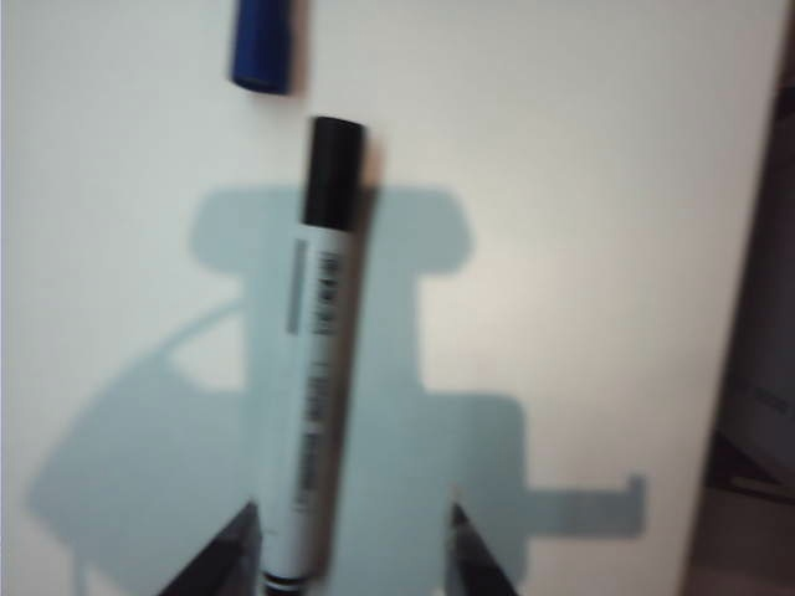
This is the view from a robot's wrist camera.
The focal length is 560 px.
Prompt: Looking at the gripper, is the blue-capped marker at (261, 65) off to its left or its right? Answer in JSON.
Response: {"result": "left"}

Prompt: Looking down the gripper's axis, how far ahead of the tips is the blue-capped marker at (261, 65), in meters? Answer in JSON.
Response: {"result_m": 0.108}

